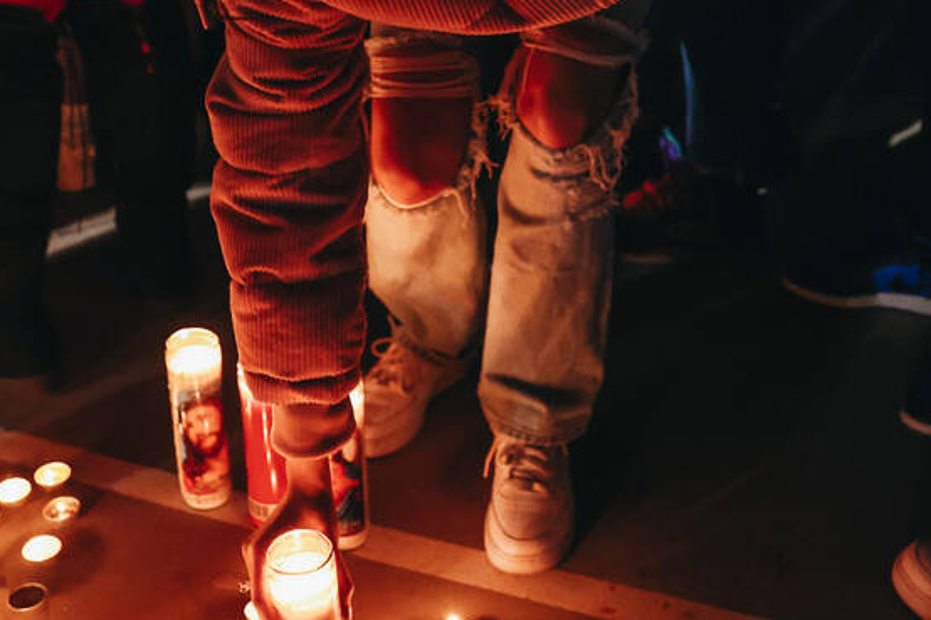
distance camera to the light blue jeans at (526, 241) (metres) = 1.590
